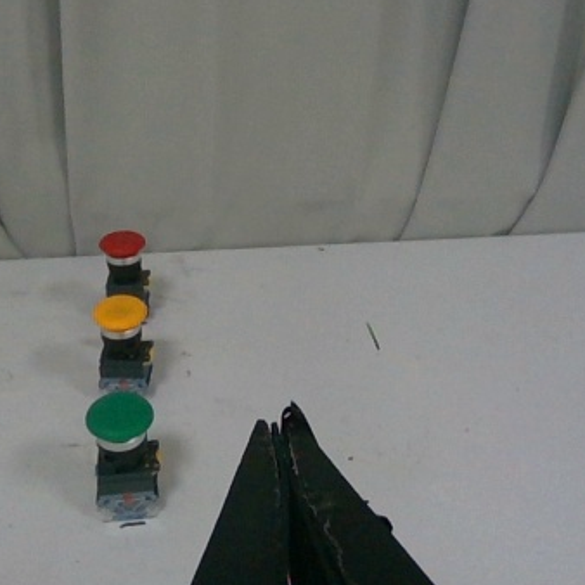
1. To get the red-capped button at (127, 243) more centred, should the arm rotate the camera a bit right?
no
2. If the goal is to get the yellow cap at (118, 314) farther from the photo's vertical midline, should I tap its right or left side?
right
